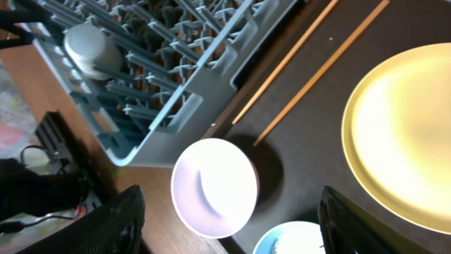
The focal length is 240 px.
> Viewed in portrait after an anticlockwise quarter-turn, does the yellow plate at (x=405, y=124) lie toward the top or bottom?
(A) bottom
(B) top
B
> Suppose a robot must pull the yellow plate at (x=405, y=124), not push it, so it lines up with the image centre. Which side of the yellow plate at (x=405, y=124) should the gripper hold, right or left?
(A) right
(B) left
B
